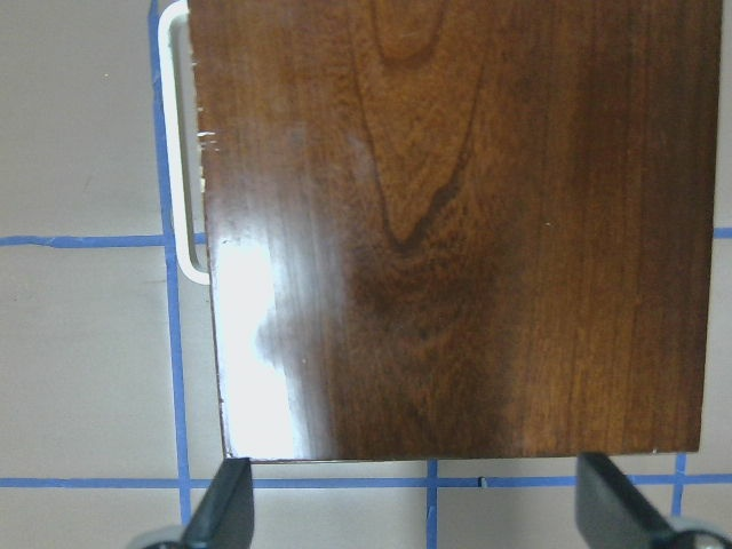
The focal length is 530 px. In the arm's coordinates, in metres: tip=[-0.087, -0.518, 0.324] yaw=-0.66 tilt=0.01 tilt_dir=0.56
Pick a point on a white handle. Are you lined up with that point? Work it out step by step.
White handle: pixel (187, 257)
Going straight down, the gripper lands at: (393, 362)
Gap right in the picture ≈ -0.126 m
Gap up in the picture ≈ 0.054 m
Picture right, in the arm's axes = (cos(yaw), sin(yaw)) = (cos(-0.66), sin(-0.66)) = (0.790, -0.613)
Picture up, in the arm's axes = (-sin(yaw), cos(yaw)) = (0.613, 0.790)
Move = gap right × picture right + gap up × picture up = -0.126 × (0.790, -0.613) + 0.054 × (0.613, 0.790) = (-0.066, 0.120) m
Goal = tip + move = (-0.087, -0.518) + (-0.066, 0.120) = (-0.153, -0.398) m
Distance to move = √((-0.066)² + 0.120²) = 0.137 m
Lined up (within 0.02 m)? 0.137 ≥ 0.02, so no
